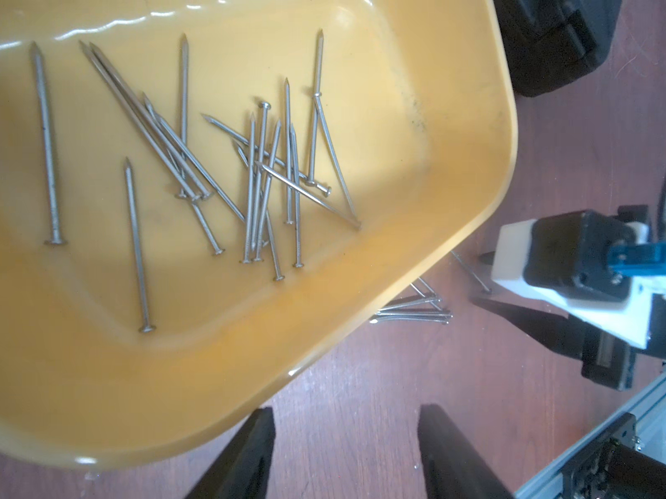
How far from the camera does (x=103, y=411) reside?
0.323 feet

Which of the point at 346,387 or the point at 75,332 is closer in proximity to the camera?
the point at 75,332

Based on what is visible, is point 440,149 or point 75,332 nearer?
point 75,332

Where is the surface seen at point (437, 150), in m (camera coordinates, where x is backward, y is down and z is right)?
(-0.199, -0.066, 0.076)

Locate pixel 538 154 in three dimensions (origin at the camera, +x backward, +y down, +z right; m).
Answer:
(-0.280, -0.092, 0.214)

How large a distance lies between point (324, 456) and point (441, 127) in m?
0.226

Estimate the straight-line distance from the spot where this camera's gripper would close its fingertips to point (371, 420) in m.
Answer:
0.128

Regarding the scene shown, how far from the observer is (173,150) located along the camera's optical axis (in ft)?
0.461

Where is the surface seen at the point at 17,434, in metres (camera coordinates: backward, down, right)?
(-0.079, 0.047, -0.085)

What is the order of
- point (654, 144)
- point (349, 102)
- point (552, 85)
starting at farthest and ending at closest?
point (654, 144) → point (552, 85) → point (349, 102)

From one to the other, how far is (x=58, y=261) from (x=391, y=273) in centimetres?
14.4

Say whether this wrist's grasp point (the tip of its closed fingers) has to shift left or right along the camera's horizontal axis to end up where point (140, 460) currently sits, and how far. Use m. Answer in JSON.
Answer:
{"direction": "left", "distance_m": 0.065}

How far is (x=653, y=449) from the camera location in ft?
1.456

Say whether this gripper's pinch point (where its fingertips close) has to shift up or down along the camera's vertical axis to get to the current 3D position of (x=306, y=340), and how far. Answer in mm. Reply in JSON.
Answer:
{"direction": "up", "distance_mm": 19}

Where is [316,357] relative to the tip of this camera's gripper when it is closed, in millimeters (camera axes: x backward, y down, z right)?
(-12, -14, -12)

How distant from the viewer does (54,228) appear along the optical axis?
0.404ft

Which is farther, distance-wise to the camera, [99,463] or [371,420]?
[371,420]

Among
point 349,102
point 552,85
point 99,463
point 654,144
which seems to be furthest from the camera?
point 654,144

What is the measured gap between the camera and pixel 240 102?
155mm

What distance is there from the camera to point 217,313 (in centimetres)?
15.2

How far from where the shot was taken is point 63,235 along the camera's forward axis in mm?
126

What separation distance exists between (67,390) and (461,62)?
0.236 meters

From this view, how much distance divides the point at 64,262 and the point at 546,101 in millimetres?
401

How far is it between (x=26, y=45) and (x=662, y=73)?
2.389 ft

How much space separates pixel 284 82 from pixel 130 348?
15.1 centimetres

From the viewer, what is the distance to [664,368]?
469 mm

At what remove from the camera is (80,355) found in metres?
0.116
